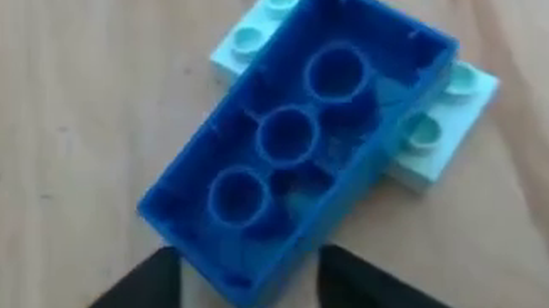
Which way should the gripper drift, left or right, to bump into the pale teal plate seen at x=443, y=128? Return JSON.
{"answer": "right"}
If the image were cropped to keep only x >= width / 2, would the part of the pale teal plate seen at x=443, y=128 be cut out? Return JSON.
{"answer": "no"}
